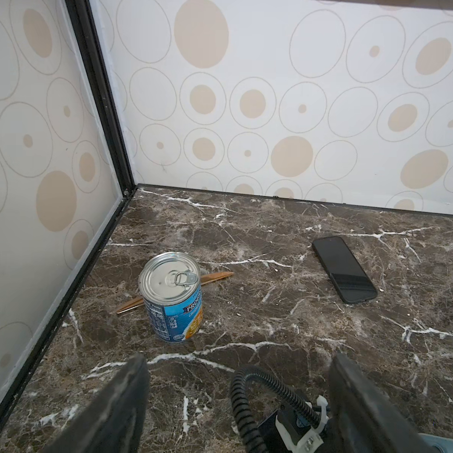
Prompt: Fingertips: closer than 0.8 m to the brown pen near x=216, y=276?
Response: Yes.

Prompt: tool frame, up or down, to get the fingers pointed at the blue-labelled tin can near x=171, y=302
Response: Down.

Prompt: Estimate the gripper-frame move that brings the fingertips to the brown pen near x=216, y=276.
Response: Left: 0.034 m, then down: 0.215 m, then forward: 0.338 m.

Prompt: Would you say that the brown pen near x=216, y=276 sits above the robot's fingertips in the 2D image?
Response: Yes.

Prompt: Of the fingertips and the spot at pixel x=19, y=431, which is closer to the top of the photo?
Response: The fingertips.

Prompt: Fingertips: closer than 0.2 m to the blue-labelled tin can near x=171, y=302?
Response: No.

